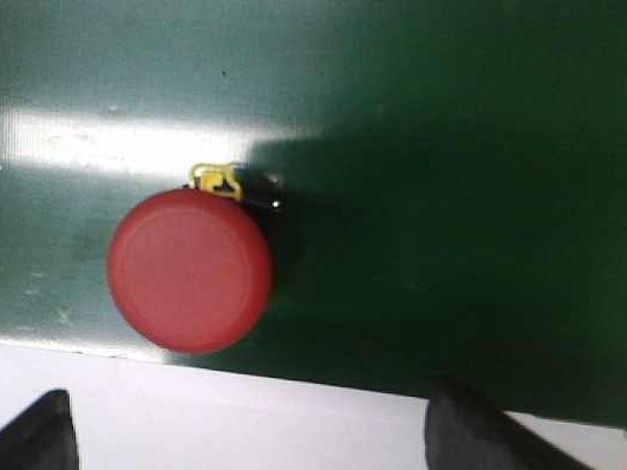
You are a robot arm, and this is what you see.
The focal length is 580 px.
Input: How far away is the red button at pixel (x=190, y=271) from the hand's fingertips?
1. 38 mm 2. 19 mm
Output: 1
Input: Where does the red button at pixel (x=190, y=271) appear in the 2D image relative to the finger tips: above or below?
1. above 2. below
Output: 1
